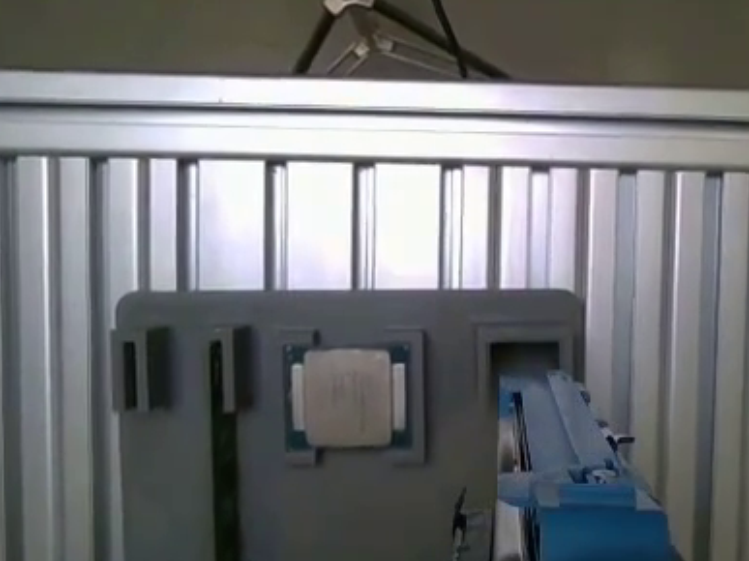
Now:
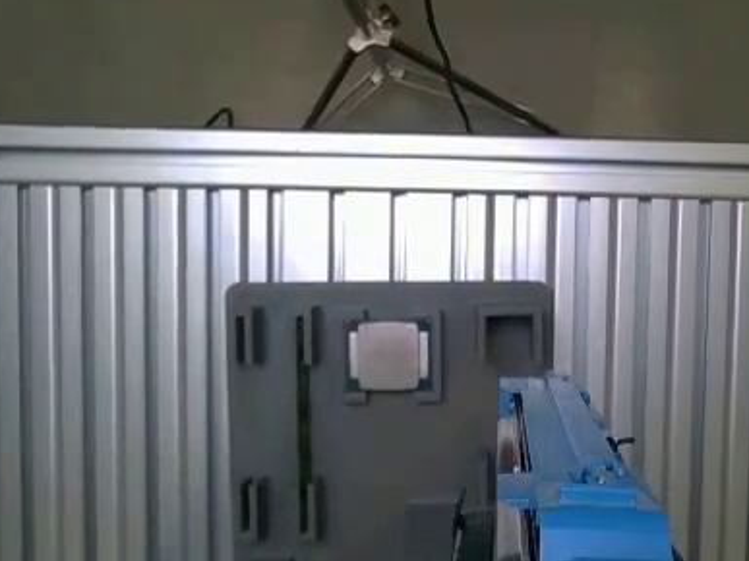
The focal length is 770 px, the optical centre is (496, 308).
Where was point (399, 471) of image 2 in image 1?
[365, 560]
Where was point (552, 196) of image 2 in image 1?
[583, 169]
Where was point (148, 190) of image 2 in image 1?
[5, 159]
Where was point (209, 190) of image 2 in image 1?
[94, 160]
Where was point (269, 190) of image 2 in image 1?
[180, 160]
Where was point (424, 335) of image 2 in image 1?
[400, 368]
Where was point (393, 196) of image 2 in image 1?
[357, 168]
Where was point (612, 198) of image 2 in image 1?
[667, 172]
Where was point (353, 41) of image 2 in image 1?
[330, 0]
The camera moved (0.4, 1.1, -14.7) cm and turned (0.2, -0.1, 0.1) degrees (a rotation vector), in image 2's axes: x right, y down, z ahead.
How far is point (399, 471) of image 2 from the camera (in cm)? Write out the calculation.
Same point in image 1: (365, 560)
Lens distortion: small
With the camera's turn undone = (365, 560) rotated by (-0.2, 0.1, -0.1) degrees = (367, 563)
Shift in y = 563 − 471 = 92 px
Pixels from centre = 563 − 308 = 255 px
Depth = (focal length × move down − pixels from centre × move ahead) / shift = (770 × 1.1 − 255 × (-14.7)) / 92 = (847 − (-3748.5)) / 92 = 4595.5 / 92 = 50.0 cm
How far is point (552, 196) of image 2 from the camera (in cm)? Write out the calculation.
Same point in image 1: (583, 169)
Lens distortion: small
With the camera's turn undone = (583, 169) rotated by (-0.2, 0.1, -0.1) degrees = (584, 172)
Shift in x = 584 − 552 = 32 px
Pixels from centre = 584 − 496 = 88 px
Depth = (focal length × move right − pixels from centre × move ahead) / shift = (770 × 0.4 − 88 × (-14.7)) / 32 = (308 − (-1293.6)) / 32 = 1601.6 / 32 = 50.0 cm
